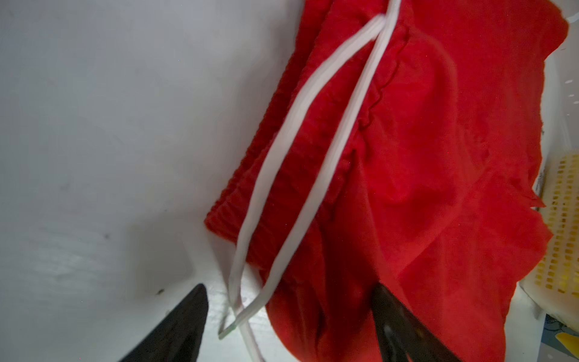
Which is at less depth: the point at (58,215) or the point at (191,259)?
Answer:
point at (58,215)
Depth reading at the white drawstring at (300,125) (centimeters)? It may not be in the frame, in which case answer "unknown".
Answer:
9.2
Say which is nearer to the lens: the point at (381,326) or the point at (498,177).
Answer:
point at (381,326)
